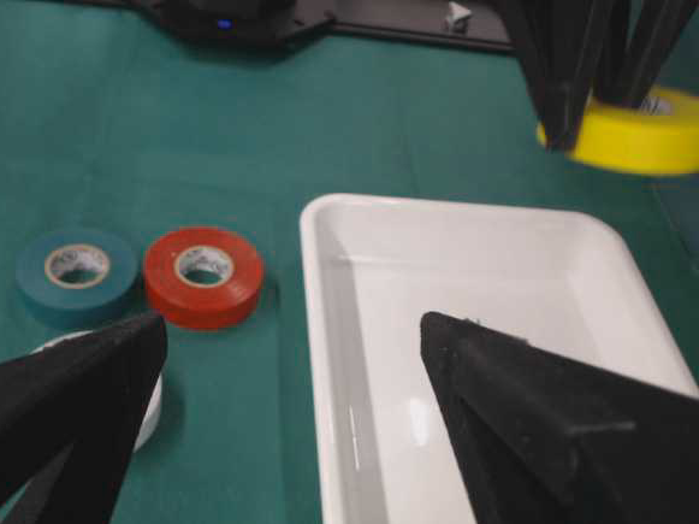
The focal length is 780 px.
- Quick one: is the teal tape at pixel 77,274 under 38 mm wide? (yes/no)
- no
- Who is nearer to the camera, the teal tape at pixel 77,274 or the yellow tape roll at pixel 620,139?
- the yellow tape roll
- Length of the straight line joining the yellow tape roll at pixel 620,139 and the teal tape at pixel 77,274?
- about 318 mm
